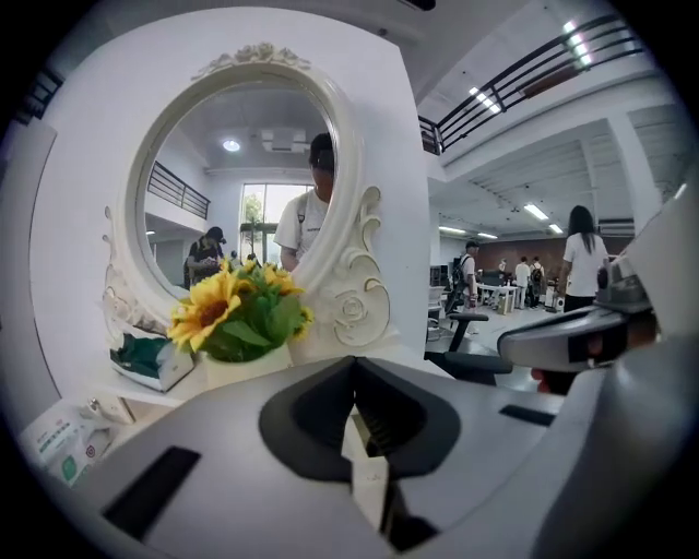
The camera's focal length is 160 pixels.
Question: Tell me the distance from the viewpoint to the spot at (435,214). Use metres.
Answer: Estimated at 3.729 m.

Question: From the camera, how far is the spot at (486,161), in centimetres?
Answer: 150.9 cm.

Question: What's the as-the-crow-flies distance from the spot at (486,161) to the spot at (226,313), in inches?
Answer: Looks like 109.9 in.

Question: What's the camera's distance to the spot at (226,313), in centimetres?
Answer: Somewhere near 11.8 cm.

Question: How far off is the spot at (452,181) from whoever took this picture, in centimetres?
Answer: It's about 219.1 cm away.

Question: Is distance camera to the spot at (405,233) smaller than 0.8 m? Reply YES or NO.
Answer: YES

